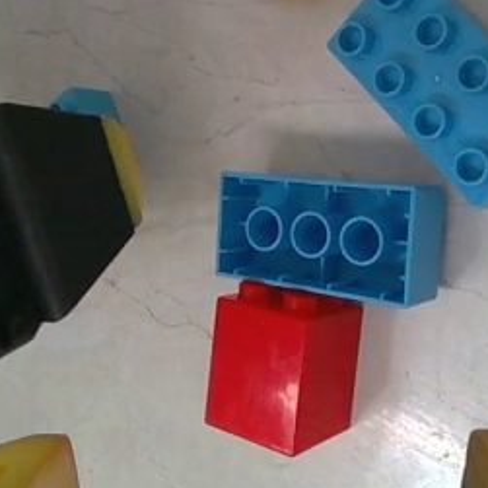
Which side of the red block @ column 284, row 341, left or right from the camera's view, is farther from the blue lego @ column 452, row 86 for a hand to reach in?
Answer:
left
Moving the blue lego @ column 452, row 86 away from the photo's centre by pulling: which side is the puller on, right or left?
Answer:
right
